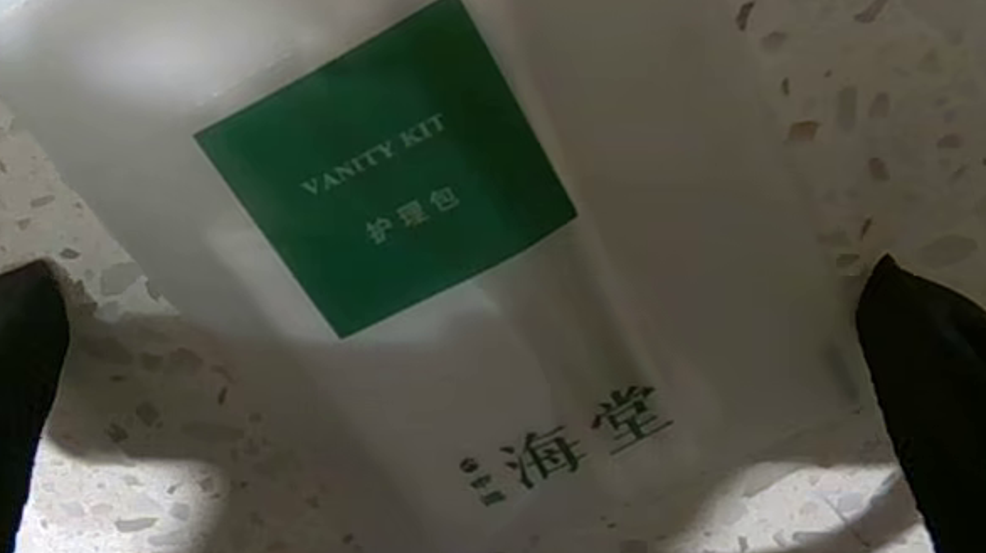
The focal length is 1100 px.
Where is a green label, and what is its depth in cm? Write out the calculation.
Pixel: (386, 163)
Opposite edges: (270, 243), (519, 103)
Span in the image = √((519 - 270)² + (243 - 103)²) = 286 px
Real span ≈ 3.1 cm
Depth = focal length × real span / span in the image = 1100 × 3.1 / 286 = 11.9 cm
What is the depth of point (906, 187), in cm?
11.7
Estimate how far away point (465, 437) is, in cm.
13.9
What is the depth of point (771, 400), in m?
0.13
